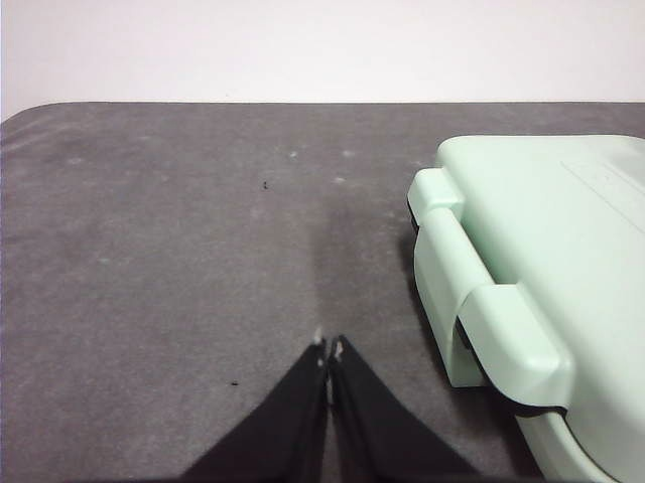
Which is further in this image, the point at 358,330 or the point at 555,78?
the point at 555,78

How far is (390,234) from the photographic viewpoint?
383 millimetres

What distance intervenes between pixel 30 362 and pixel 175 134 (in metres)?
0.360

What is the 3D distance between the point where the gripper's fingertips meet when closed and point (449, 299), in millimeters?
118

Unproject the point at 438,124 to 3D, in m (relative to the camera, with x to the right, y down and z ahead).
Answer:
(0.146, -0.159, 0.616)

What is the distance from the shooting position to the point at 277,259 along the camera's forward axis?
1.146 ft

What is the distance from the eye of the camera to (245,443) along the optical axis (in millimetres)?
74

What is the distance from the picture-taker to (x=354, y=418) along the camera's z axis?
8.3 cm

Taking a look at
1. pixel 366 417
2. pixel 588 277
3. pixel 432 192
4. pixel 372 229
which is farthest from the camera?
pixel 372 229

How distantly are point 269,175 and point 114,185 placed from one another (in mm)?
148

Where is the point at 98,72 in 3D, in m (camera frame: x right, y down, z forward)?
(-0.319, -0.234, 0.634)

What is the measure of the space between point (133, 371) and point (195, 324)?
4.5 centimetres

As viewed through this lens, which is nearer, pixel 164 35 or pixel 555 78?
pixel 164 35

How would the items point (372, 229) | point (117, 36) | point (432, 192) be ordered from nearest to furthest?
1. point (432, 192)
2. point (372, 229)
3. point (117, 36)

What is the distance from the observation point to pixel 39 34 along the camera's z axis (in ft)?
1.972

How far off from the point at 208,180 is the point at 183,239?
0.356 ft

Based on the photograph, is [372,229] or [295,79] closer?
[372,229]

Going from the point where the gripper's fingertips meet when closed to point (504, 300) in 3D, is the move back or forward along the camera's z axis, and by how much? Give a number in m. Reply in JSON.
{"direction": "forward", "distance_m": 0.074}

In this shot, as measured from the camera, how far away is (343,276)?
0.334 meters

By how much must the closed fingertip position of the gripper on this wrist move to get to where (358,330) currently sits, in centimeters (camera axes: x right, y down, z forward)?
(1.7, 2.6, 16.5)

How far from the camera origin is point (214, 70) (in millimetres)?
644

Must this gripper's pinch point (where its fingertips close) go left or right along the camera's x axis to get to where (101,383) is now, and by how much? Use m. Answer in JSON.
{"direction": "left", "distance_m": 0.125}

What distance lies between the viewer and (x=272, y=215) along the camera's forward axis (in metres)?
0.403

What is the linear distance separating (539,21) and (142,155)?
0.555 meters

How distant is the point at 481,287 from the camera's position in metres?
0.207

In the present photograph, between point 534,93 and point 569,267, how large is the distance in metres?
0.582

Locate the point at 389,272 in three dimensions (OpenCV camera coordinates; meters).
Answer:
(0.044, 0.023, 0.340)
